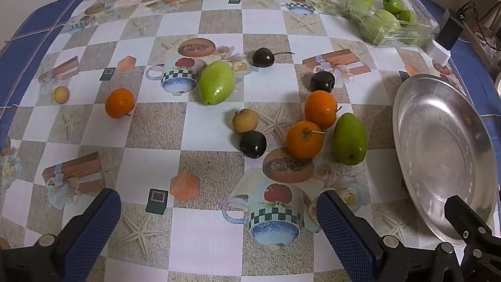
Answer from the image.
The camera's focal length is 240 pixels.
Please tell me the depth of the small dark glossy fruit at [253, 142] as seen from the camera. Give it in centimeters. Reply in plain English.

From where the picture was taken, the small dark glossy fruit at [253, 142] is about 22.1 cm away.

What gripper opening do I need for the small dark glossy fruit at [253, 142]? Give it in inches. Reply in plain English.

Measured across, the small dark glossy fruit at [253, 142] comes to 1.1 in.

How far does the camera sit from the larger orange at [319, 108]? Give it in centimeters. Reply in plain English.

From the lens, the larger orange at [319, 108] is about 21.8 cm away.

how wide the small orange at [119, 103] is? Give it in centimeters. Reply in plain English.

The breadth of the small orange at [119, 103] is about 3.7 cm.

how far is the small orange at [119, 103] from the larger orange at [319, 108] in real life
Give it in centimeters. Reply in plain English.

The larger orange at [319, 108] and the small orange at [119, 103] sit about 21.3 cm from each other.

